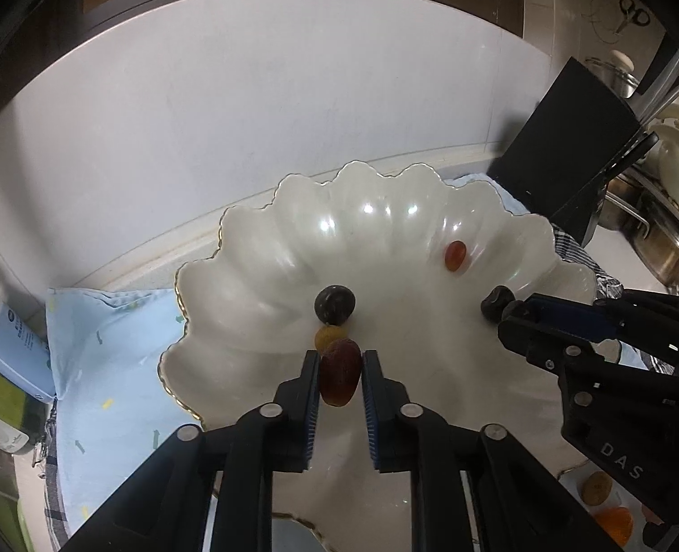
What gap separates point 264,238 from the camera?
20.5cm

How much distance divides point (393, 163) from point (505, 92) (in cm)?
22.5

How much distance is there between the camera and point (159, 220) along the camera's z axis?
0.193 m

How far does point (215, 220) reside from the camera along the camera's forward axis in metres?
0.223

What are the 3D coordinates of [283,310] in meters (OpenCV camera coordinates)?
(-0.041, 0.025, 0.198)

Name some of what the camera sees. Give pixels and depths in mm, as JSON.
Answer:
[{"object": "dark-red grape", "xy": [340, 378], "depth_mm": 104}]

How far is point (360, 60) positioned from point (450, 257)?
190 mm

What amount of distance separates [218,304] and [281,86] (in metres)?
0.168

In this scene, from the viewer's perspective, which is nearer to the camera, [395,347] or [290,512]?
[290,512]

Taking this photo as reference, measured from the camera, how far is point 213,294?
0.162m

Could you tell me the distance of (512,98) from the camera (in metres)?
0.288

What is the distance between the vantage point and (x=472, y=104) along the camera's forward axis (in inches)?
10.60

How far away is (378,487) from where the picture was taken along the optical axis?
11.6 cm

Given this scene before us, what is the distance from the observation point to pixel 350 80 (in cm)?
19.4

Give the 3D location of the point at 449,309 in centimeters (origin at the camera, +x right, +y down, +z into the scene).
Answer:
(8.5, 2.6, 20.0)

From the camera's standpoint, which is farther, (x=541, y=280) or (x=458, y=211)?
(x=458, y=211)

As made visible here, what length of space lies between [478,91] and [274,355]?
36.9 centimetres

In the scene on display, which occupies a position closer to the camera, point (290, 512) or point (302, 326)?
point (290, 512)
